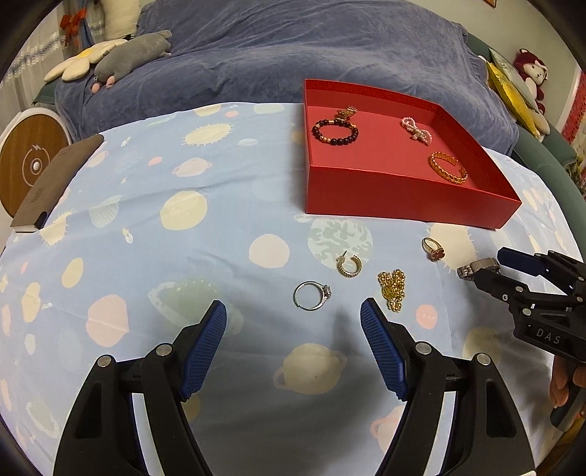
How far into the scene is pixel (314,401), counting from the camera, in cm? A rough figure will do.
11
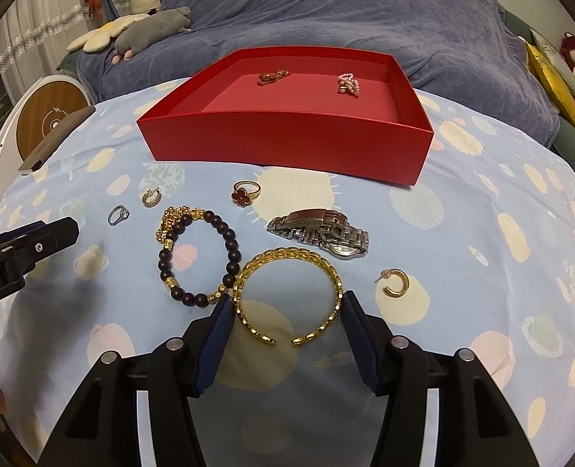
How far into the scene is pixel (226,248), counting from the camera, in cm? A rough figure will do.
15
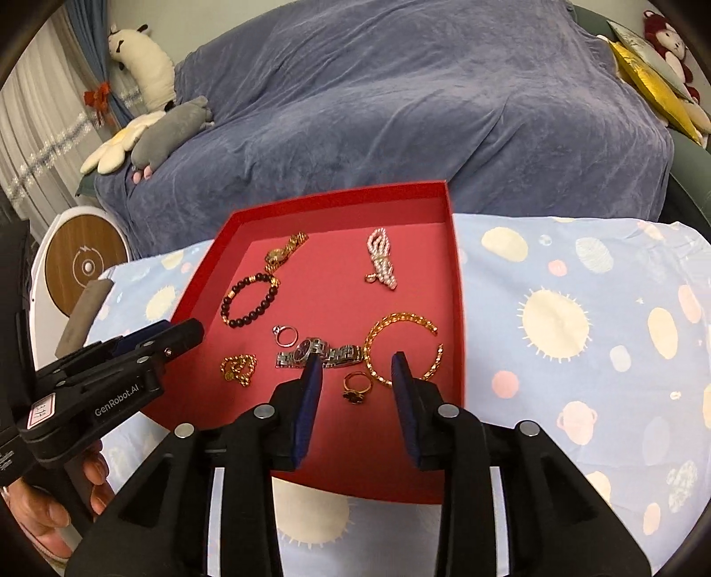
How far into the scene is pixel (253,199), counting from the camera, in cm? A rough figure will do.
75
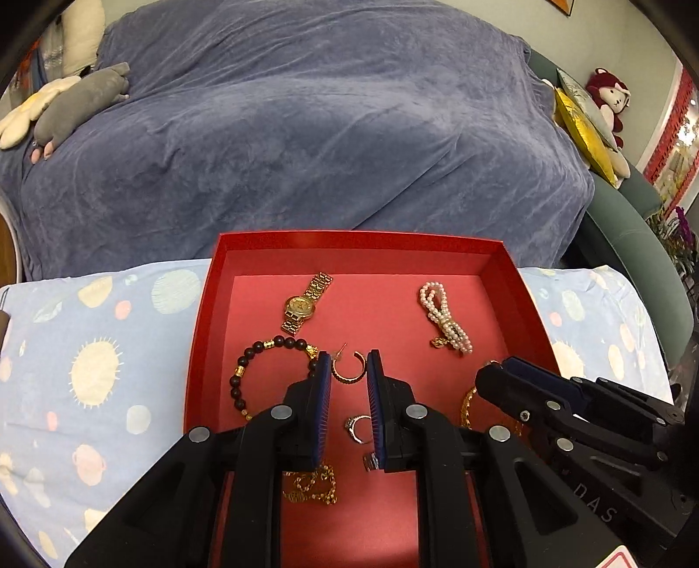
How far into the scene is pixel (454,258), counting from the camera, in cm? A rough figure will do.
23
